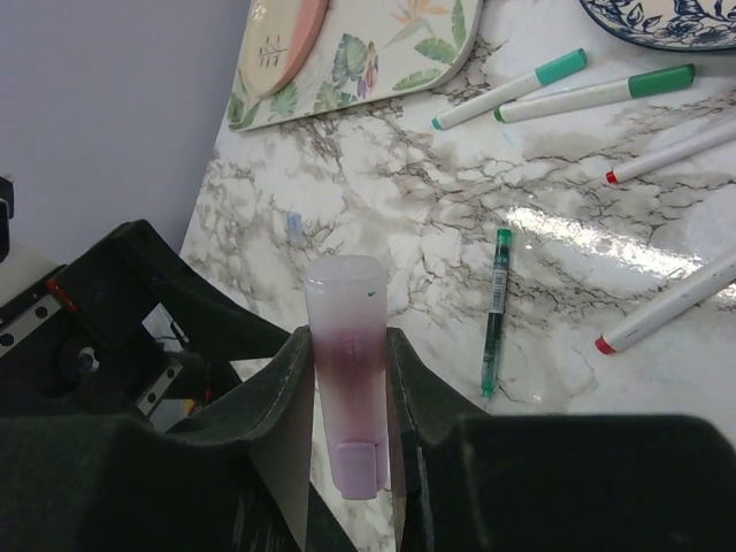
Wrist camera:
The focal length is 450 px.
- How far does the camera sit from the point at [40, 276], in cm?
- That's 22.9 centimetres.
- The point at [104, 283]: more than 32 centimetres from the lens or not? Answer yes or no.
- no
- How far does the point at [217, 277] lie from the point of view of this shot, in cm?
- Somewhere near 65.5 centimetres.
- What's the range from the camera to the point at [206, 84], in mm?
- 728 millimetres, roughly.
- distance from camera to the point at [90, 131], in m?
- Roughly 0.665 metres from the viewpoint.
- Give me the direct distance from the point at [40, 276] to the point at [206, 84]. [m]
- Around 0.598 metres, point to point.
